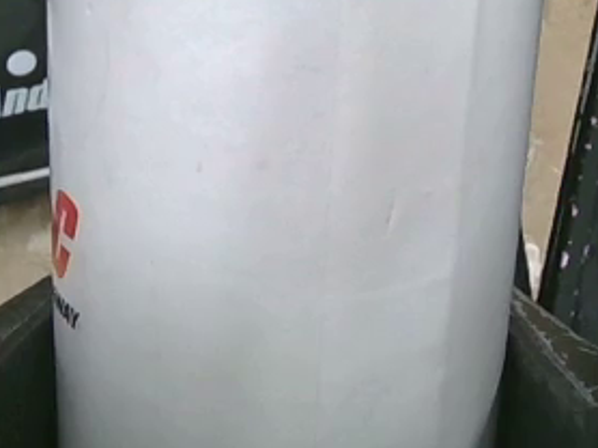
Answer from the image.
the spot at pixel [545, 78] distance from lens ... 0.397 m
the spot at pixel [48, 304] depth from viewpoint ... 0.121 m
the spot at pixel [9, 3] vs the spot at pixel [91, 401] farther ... the spot at pixel [9, 3]
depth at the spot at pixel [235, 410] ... 0.090 m
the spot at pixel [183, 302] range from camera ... 0.087 m
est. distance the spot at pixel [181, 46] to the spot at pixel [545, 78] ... 0.347 m
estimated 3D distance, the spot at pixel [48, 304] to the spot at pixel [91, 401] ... 0.026 m
